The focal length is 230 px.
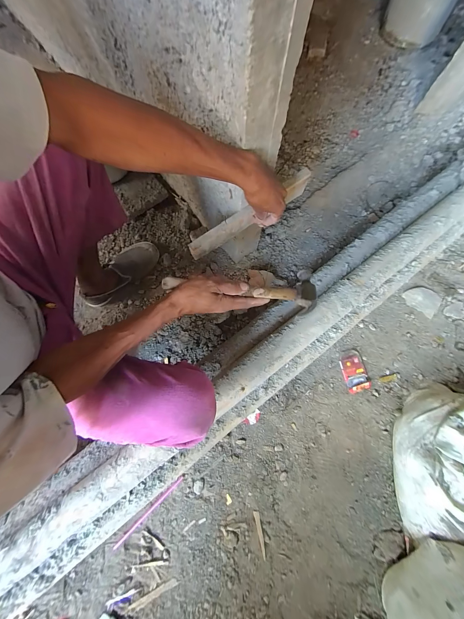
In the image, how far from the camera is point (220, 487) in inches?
25.97

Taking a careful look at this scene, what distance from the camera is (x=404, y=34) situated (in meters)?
1.017

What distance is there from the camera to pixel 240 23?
0.746 feet

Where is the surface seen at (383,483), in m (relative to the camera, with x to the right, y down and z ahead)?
(0.452, 0.514, 0.652)

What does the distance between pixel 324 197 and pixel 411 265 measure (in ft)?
1.334

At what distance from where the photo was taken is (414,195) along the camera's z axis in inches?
28.68

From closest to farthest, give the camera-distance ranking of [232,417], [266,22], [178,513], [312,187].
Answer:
1. [266,22]
2. [232,417]
3. [178,513]
4. [312,187]

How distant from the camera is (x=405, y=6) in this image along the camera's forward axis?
95.9cm

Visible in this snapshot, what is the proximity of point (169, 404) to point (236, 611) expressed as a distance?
0.684 m

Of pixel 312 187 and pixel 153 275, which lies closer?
pixel 153 275

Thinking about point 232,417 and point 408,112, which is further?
point 408,112

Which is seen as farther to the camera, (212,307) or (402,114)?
(402,114)

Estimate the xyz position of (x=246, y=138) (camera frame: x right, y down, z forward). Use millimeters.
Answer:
(23, -249, 337)

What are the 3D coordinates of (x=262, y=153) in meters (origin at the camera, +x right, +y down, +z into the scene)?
(0.052, -0.258, 0.380)

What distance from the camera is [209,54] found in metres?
0.285

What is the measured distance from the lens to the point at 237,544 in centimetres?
62.2

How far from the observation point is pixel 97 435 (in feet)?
1.269

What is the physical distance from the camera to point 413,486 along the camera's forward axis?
0.585 m

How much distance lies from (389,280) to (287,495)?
0.688 metres

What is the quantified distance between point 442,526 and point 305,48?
1.820 m

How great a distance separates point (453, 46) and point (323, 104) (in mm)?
723

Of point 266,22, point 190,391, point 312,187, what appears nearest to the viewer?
point 266,22

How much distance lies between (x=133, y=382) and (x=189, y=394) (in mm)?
100
